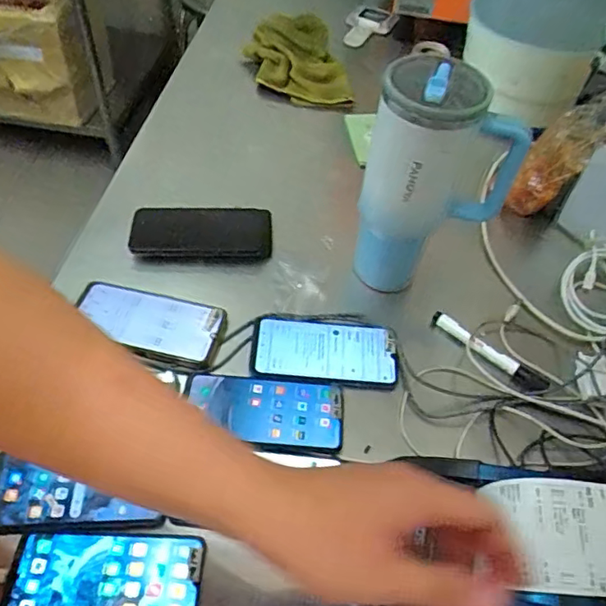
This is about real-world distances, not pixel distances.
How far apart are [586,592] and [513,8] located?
678mm

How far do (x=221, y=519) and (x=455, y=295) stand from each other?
0.494 m

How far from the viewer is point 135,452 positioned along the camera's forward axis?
0.303m

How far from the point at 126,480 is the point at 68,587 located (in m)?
0.233

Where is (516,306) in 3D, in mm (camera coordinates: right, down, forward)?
(252, 4, 654)

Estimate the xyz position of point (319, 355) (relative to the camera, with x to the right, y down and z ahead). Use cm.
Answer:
(1.9, 5.8, 61.4)

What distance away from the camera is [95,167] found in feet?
6.500

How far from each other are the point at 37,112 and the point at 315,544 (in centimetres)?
187.4

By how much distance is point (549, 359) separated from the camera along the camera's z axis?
0.656m

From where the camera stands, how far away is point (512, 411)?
0.583m

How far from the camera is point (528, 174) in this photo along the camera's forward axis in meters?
0.738

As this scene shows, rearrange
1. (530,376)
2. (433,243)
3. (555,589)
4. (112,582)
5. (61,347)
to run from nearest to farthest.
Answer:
(61,347), (555,589), (112,582), (530,376), (433,243)

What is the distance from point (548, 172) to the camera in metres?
0.713

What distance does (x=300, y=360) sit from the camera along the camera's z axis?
607mm

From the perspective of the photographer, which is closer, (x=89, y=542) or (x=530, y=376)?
(x=89, y=542)

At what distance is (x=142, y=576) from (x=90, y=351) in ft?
0.870

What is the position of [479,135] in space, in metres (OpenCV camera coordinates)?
(0.157, -0.149, 0.493)

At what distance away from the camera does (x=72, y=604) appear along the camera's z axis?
1.504 ft

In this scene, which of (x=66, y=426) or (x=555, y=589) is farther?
(x=555, y=589)

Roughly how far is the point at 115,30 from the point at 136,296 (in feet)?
6.948

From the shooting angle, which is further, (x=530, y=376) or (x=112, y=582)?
(x=530, y=376)

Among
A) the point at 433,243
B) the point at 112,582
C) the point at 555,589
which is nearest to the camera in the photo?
the point at 555,589

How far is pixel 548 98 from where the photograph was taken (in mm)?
801
